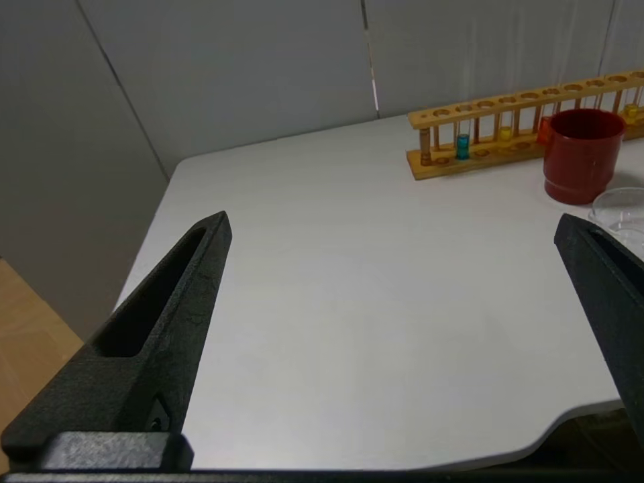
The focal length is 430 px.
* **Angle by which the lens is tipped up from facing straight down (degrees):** 49
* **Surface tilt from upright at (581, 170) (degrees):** 0
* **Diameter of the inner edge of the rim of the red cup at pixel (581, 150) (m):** 0.074
